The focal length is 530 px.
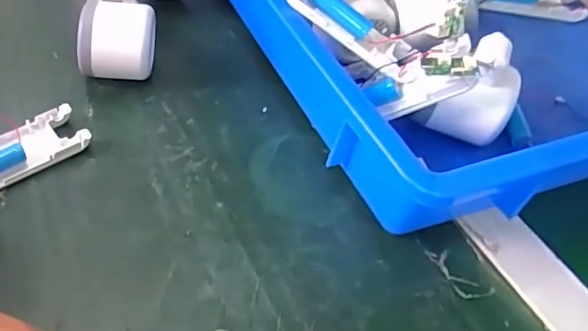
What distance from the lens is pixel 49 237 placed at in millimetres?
312

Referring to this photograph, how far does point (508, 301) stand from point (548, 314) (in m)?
0.021

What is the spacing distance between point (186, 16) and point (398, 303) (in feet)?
0.965

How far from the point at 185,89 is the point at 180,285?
159 millimetres

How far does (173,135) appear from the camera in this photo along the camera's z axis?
38.0cm

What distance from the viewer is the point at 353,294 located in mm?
337

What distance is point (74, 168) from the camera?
34.6cm

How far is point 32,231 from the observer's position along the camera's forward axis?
0.311 metres

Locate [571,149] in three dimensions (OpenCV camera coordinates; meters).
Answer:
(0.147, -0.011, 0.337)

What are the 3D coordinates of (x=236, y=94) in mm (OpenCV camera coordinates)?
(-47, -55, 412)

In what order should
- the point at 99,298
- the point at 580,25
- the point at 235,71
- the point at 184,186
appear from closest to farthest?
the point at 99,298
the point at 184,186
the point at 235,71
the point at 580,25

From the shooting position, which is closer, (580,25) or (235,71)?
(235,71)

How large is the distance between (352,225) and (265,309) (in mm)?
85

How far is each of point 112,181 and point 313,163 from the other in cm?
14.2

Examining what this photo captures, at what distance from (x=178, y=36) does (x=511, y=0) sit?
1.031 ft

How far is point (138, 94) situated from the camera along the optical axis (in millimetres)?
397

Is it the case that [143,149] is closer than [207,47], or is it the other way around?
[143,149]

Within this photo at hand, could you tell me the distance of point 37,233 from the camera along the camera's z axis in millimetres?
311

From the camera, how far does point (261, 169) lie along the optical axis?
1.242 feet

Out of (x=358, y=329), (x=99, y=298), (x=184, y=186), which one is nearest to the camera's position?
(x=99, y=298)

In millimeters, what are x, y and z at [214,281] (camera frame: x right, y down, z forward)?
(-49, 67, 323)

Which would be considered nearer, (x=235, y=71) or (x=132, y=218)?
(x=132, y=218)

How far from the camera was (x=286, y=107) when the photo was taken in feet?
1.370
